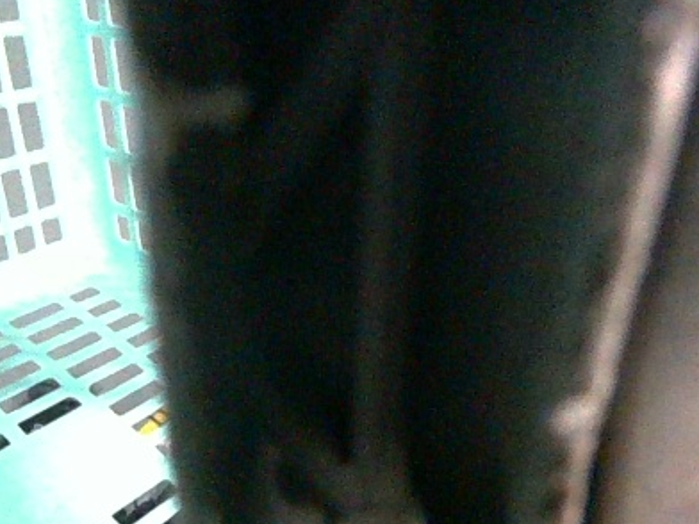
If I'm looking through this camera, how far away is the surface at (43,501)? 8.9 in.
Identify whichever of the surface at (98,241) and the surface at (100,416) lies farther from the camera. The surface at (98,241).
Report the depth value at the surface at (9,473). 9.2 in.
The surface at (109,407) or the surface at (97,107): which one is nearer the camera? The surface at (109,407).
The surface at (93,521): less than 5.2 in from camera? No.
Distance, the surface at (43,501) to the surface at (98,241)? 5.3 in.
